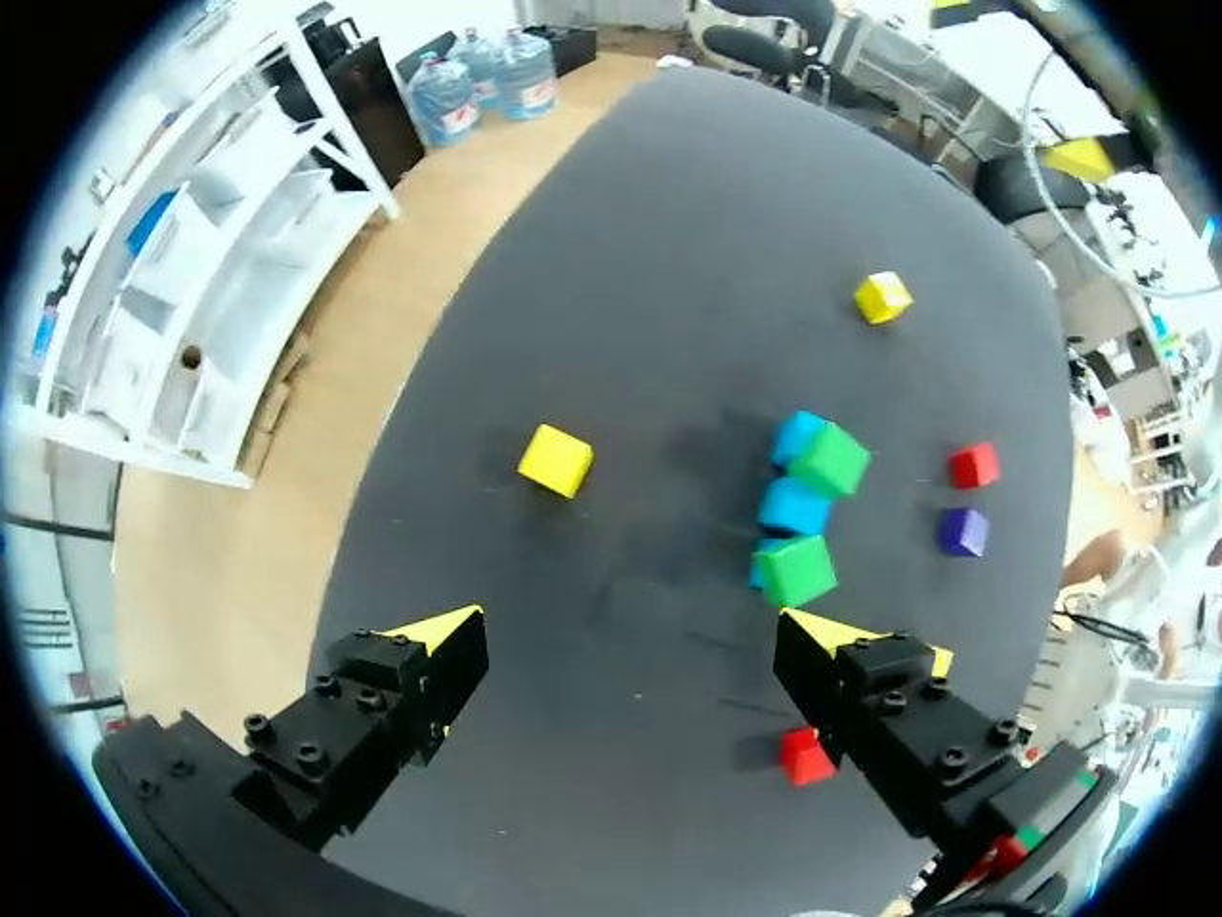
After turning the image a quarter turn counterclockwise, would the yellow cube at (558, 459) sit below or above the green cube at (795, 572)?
Below.
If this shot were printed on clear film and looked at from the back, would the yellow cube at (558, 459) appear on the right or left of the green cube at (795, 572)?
Right.
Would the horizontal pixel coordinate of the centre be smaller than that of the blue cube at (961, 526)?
Yes.
